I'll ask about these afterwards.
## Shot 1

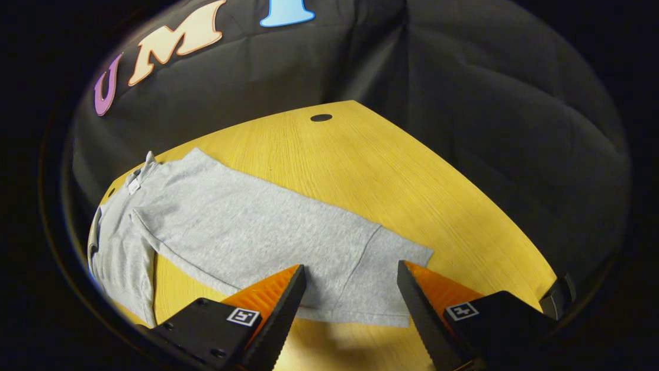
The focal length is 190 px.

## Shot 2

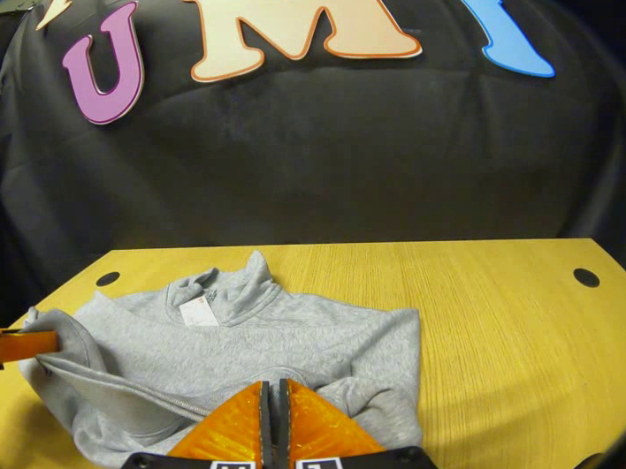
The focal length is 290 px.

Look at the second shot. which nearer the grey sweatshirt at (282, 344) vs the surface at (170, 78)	The grey sweatshirt at (282, 344).
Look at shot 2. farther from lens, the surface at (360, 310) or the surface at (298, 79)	The surface at (298, 79).
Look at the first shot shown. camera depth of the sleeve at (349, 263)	14.8 centimeters.
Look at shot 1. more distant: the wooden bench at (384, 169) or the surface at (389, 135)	The surface at (389, 135).
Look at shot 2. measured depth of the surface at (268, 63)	37.6 centimeters.
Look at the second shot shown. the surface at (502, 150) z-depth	38.9 centimeters.
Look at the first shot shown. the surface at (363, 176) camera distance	24.7 centimeters.
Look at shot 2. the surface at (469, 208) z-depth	44.2 centimeters.
